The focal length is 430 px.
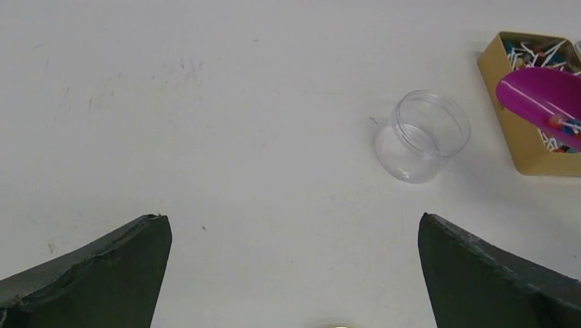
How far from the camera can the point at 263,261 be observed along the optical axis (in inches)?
16.01

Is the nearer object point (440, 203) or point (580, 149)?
point (580, 149)

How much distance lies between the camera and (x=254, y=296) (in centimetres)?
38.8

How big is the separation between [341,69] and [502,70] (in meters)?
0.204

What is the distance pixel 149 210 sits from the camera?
16.33 inches

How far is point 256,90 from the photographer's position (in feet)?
1.673

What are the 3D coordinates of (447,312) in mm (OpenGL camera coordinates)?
(44, -42, -119)

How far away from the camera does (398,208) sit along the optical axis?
0.459 metres

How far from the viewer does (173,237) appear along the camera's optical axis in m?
0.406

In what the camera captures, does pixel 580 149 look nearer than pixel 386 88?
Yes

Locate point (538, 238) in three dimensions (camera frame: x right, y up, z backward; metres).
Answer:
(0.275, -0.082, -0.469)

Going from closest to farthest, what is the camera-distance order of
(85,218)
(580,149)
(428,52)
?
(580,149), (85,218), (428,52)

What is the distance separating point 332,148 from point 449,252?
370 mm

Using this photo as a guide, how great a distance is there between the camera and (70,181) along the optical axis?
418 millimetres

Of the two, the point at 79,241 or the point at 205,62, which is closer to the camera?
the point at 79,241

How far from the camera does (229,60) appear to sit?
528mm

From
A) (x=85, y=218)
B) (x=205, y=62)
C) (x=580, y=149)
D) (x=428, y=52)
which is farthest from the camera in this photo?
(x=428, y=52)

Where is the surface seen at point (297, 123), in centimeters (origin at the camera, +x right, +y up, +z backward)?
(0.8, 4.6, -49.5)

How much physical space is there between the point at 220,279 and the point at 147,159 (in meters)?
0.146

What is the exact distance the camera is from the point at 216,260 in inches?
15.73

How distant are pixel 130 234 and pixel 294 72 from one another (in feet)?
1.442

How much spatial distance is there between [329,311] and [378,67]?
32.2 cm

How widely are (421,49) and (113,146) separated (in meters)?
0.417
